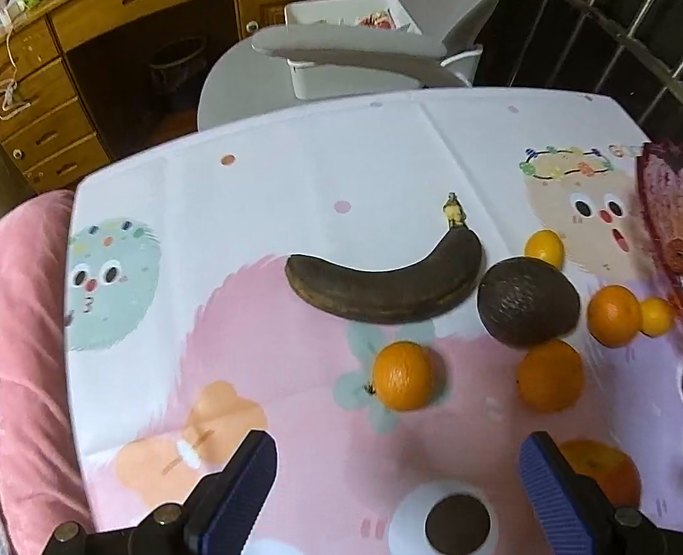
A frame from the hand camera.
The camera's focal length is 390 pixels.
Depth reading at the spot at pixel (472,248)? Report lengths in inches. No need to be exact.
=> About 10 inches
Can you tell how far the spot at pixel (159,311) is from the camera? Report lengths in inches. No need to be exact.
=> About 10 inches
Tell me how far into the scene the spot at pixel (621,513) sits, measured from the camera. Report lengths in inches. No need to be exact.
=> About 2 inches
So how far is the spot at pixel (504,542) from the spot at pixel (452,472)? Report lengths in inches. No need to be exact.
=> About 2 inches
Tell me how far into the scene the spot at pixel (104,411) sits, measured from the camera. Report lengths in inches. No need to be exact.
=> About 9 inches
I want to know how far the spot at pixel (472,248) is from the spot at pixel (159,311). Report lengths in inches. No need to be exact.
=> About 9 inches
